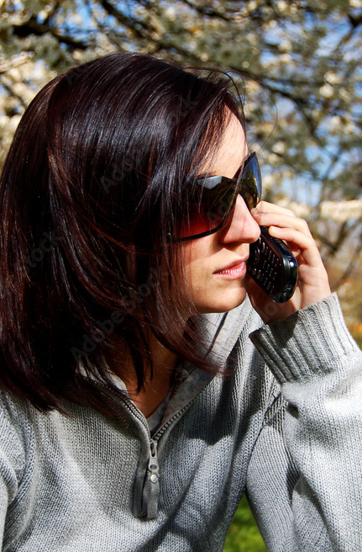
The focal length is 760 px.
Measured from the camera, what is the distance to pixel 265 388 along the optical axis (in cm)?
150

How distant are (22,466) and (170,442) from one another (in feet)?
1.03

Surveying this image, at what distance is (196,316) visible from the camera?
1438 millimetres

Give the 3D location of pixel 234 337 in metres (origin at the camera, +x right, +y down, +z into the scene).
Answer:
(0.11, 0.12, 1.49)

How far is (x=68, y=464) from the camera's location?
1.22 m

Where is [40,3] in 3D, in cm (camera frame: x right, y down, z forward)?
(-66, -127, 363)

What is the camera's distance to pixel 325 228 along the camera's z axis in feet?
20.7

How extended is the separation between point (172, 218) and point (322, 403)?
16.7 inches

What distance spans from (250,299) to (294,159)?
123 inches

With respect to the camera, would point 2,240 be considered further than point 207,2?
No

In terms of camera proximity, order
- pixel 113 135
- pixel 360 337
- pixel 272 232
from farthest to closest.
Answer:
pixel 360 337 > pixel 272 232 > pixel 113 135

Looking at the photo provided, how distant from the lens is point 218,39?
414cm

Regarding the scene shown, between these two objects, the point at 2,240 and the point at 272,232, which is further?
the point at 272,232

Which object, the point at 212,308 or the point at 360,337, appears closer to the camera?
the point at 212,308

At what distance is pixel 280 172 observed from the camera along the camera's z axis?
5.24 m

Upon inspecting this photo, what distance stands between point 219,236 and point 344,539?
1.84 ft

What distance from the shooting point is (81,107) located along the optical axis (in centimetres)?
122

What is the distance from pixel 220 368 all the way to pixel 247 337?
18cm

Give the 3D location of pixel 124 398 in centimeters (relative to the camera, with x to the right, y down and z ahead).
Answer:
(-9, 20, 126)

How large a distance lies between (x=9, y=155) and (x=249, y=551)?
113 inches

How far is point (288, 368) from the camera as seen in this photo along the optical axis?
4.63 feet

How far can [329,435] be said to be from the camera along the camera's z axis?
1.32 meters

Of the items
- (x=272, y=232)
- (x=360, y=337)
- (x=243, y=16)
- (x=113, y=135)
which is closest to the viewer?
(x=113, y=135)
